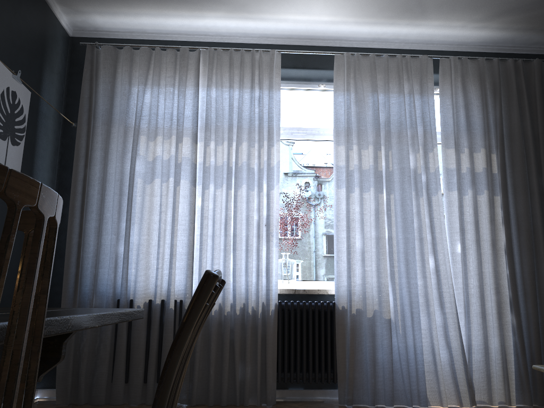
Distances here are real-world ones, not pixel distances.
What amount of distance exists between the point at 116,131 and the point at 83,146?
28 centimetres

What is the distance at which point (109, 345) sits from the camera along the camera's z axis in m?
3.42

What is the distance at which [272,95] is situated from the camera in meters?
3.80

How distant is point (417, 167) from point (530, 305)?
1360mm

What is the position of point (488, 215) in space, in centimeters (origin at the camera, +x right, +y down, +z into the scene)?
(173, 3, 376)

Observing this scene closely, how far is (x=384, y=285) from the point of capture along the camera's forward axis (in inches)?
140

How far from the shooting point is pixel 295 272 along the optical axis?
3769mm

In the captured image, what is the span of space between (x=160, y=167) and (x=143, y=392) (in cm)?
169

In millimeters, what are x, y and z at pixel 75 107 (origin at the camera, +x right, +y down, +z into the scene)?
(-1634, -870, 3921)

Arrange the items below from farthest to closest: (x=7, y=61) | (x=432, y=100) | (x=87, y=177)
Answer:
(x=432, y=100) → (x=87, y=177) → (x=7, y=61)

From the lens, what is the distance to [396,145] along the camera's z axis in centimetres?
382

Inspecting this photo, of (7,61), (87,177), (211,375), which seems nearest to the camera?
(7,61)

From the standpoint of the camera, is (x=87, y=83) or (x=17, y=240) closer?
(x=17, y=240)

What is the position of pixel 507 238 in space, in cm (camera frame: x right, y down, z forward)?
(184, 21, 367)

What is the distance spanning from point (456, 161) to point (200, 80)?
2180 millimetres

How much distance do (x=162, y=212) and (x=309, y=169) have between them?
1.34m

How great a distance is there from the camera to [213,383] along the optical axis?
3376mm

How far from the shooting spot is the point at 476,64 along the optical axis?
13.1ft

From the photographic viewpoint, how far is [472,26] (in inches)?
154

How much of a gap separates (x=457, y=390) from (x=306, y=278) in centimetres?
140

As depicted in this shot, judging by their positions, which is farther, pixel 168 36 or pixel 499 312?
pixel 168 36

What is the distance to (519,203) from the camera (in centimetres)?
376

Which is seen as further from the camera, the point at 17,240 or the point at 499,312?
the point at 499,312
